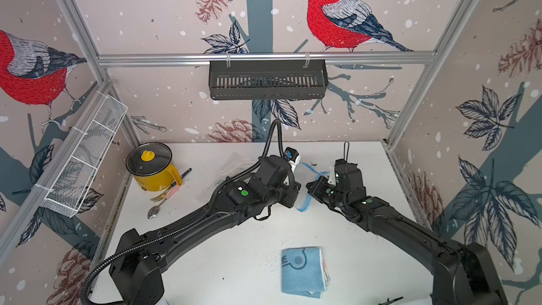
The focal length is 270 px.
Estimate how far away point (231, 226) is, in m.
0.54
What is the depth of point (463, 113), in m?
0.81
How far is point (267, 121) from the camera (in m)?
1.20
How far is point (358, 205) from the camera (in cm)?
65.1
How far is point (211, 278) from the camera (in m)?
0.86
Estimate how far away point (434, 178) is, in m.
0.98
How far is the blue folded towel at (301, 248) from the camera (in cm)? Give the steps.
Edge pixels: (281, 249), (321, 248)
True size ~ 12.8 cm
Size in pixels = sqrt((321 - 281)**2 + (249 - 248)**2) = 40 px
Depth = focal length * true size / size in pixels = 270 * 12.8 / 40 = 86.4 cm
